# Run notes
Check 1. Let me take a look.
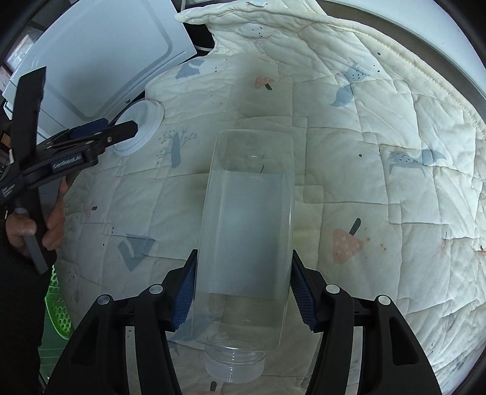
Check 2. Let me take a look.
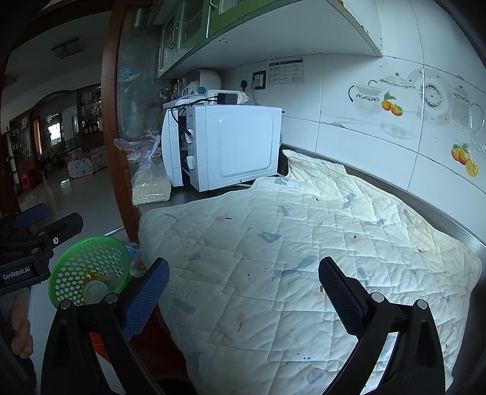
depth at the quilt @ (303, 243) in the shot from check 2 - 361 mm
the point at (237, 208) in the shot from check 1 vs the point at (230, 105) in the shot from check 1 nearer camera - the point at (237, 208) in the shot from check 1
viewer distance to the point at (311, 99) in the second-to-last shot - 175 mm
